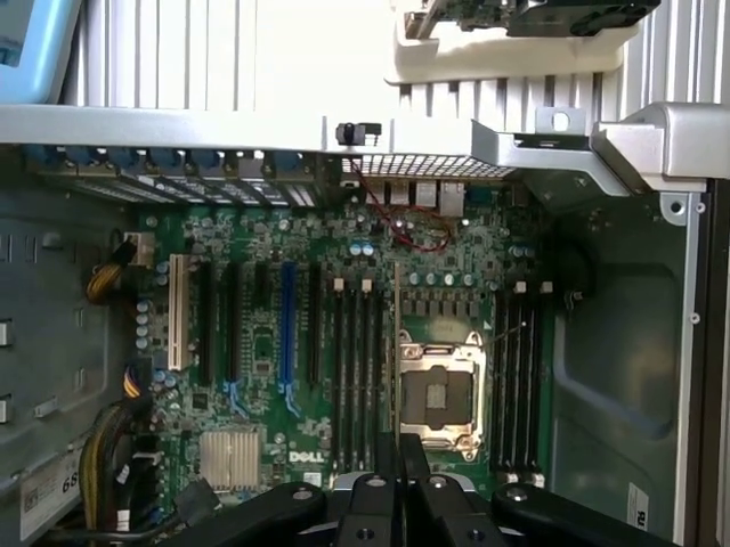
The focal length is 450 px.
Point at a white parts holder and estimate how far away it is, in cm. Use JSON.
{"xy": [483, 54], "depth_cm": 35.4}
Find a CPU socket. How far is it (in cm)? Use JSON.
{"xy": [441, 375], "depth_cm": 34.9}
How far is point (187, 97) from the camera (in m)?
0.356
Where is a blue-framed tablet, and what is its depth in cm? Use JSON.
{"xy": [37, 27], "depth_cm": 31.9}
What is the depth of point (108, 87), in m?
0.352
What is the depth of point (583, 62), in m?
0.362
